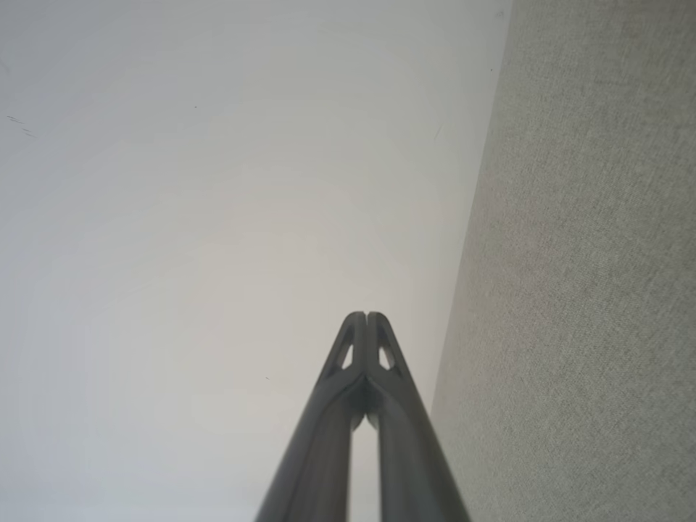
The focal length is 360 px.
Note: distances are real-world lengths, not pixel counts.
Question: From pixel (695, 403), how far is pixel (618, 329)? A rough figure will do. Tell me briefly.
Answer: As the crow flies, pixel (695, 403) to pixel (618, 329) is 4 cm.

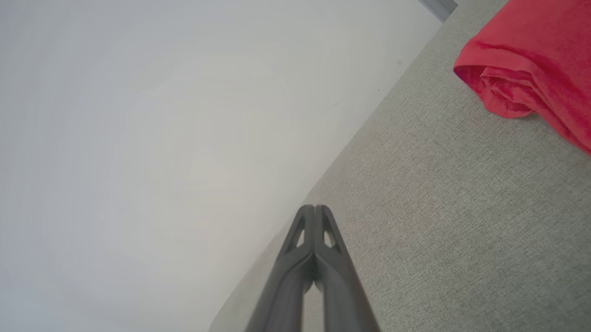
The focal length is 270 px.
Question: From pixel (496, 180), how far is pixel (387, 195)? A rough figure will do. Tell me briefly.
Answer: As the crow flies, pixel (496, 180) to pixel (387, 195) is 10 cm.

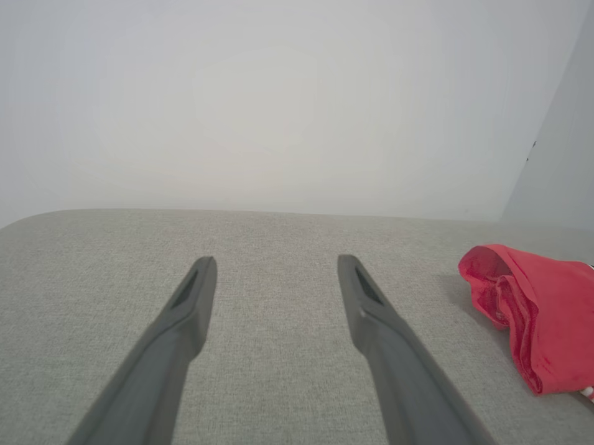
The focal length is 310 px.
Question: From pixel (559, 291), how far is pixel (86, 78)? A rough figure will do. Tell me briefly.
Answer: As the crow flies, pixel (559, 291) to pixel (86, 78) is 72 cm.

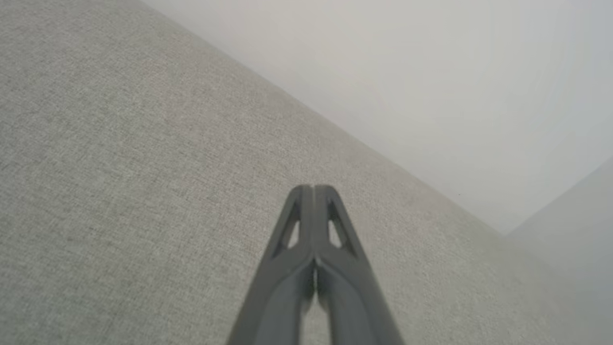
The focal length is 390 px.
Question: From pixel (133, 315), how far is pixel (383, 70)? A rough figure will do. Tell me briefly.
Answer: As the crow flies, pixel (133, 315) to pixel (383, 70) is 52 cm.

